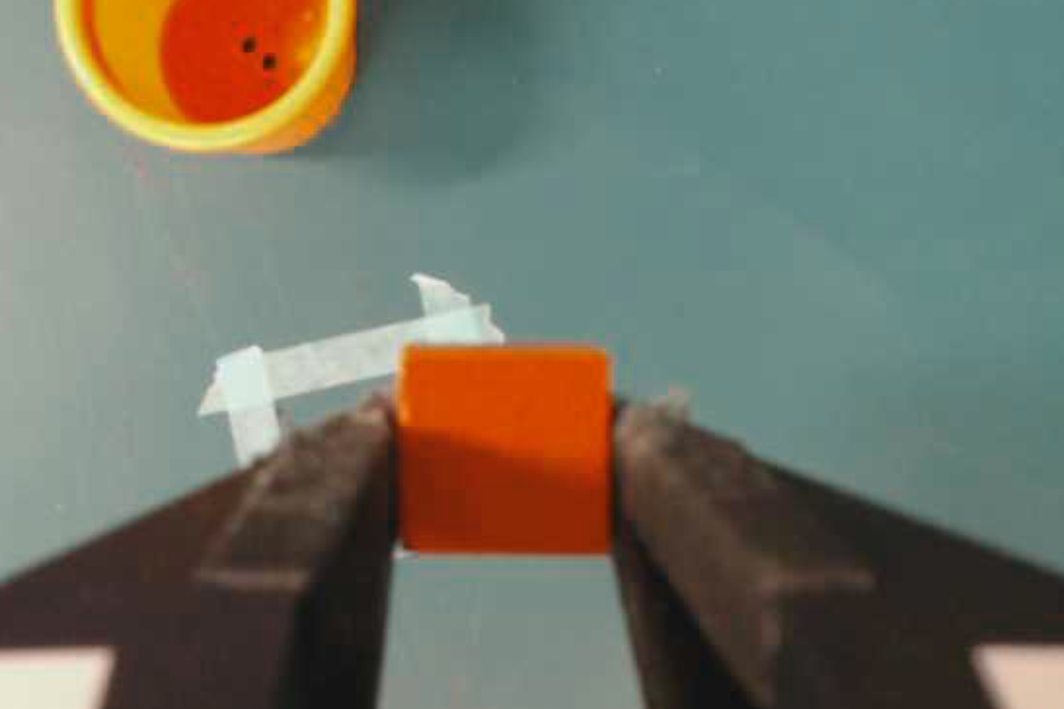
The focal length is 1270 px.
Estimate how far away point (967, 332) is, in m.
0.26
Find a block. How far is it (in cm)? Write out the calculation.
Position in the image: (503, 447)
Opposite edges: (505, 347), (505, 554)
Size in the image = 554 − 347 = 207 px
Real size ≈ 2.2 cm
Distance from the camera = focal length × real size ÷ size in the image = 1270 × 2.2 ÷ 207 = 13.5 cm
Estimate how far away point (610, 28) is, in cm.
25.6
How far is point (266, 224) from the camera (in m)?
0.26
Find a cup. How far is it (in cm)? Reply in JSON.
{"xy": [207, 8], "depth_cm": 25.2}
